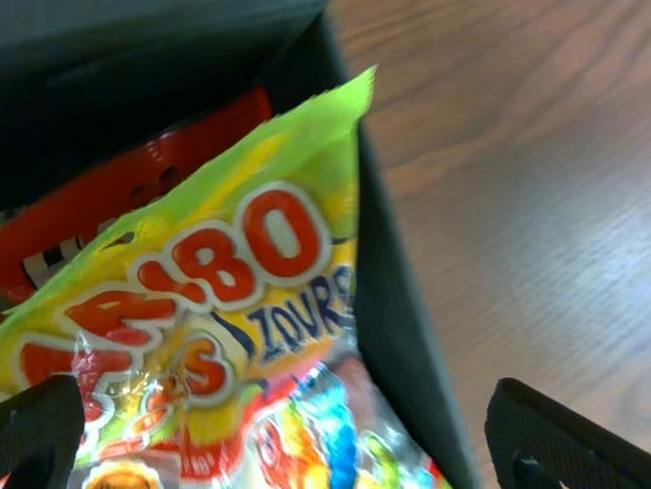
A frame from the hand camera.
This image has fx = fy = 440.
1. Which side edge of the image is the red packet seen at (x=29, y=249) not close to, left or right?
Right
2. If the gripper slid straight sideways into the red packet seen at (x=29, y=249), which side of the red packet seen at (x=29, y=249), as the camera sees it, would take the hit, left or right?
Right
